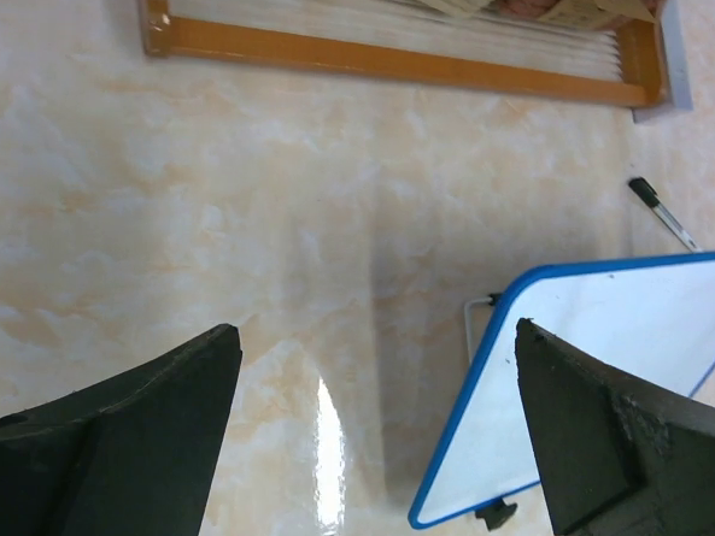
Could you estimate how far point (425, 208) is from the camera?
1.214 ft

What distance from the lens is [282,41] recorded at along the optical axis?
30.2 centimetres

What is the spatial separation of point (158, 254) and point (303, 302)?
0.310ft

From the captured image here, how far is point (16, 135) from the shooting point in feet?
0.835

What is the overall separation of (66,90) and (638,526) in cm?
31.8

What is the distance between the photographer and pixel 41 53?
0.263 m

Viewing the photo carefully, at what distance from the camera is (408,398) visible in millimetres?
347

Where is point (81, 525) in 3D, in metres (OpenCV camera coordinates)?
(-0.042, 0.040, 0.072)

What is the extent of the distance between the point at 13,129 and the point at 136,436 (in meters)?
0.243

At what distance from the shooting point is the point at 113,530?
0.263 ft

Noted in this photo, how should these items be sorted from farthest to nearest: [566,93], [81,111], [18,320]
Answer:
[566,93], [81,111], [18,320]

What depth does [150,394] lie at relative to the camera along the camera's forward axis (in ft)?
0.304

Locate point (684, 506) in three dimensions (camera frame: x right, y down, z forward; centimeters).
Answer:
(4.6, 3.4, 6.4)

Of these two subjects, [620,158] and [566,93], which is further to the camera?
[620,158]

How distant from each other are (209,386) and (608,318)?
23.0 cm

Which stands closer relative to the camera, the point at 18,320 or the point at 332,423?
the point at 18,320

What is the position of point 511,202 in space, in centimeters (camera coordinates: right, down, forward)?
(13.7, -5.8, 41.4)

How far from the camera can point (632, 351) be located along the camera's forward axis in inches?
11.97

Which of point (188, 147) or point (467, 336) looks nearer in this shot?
point (188, 147)

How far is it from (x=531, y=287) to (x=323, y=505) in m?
0.205

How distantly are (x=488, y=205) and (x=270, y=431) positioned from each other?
252 millimetres

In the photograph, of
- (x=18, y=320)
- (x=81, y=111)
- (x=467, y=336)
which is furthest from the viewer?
(x=467, y=336)

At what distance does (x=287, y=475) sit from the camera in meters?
0.302
